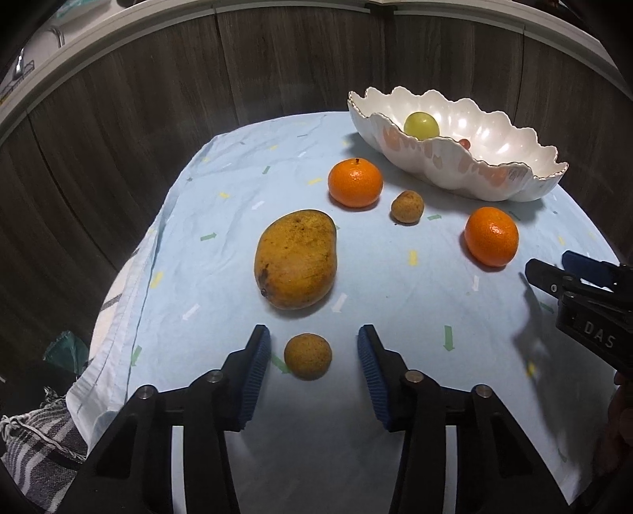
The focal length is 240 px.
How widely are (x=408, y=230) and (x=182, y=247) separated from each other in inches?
7.23

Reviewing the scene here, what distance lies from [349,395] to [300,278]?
0.062 m

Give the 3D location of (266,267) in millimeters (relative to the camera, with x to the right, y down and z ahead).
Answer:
(-24, 0, 122)

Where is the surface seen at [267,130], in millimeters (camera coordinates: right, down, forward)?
(-76, -226, 348)

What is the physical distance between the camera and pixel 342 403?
103 mm

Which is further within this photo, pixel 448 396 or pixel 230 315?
pixel 230 315

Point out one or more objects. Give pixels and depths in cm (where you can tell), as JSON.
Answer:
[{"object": "small brown round fruit", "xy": [308, 355], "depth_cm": 10.6}, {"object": "mango", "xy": [296, 265], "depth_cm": 12.0}, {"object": "striped cloth", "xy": [35, 447]}]

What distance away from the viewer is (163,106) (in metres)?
0.304

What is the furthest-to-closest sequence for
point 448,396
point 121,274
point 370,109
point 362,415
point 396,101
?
point 396,101
point 370,109
point 121,274
point 362,415
point 448,396

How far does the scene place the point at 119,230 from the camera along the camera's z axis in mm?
391

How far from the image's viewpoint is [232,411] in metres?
0.066

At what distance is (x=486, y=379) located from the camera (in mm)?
97

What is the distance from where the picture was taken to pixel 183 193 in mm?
235

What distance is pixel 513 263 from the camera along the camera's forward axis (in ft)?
0.478

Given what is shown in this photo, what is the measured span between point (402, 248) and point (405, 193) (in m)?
0.047

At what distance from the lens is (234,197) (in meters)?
0.222

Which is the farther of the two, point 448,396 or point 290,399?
point 290,399

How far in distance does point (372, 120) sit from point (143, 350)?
24.9 cm
